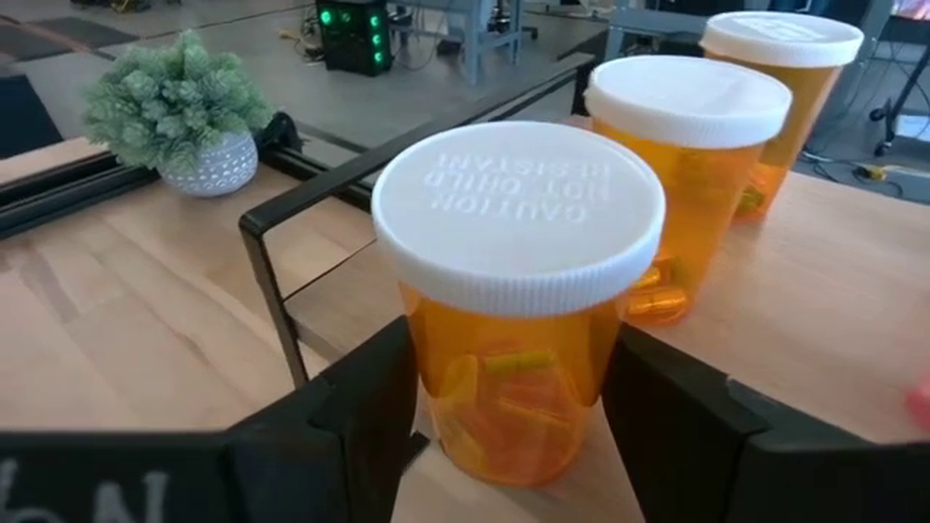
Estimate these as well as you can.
| the fuzzy green plant ball width (cm) | 14 |
| 3D dist the translucent orange medicine bottle at pixel (518, 205) to the fuzzy green plant ball at pixel (176, 96) (cm) | 44 |
| farther of the translucent orange medicine bottle at pixel (518, 205) and the fuzzy green plant ball | fuzzy green plant ball |
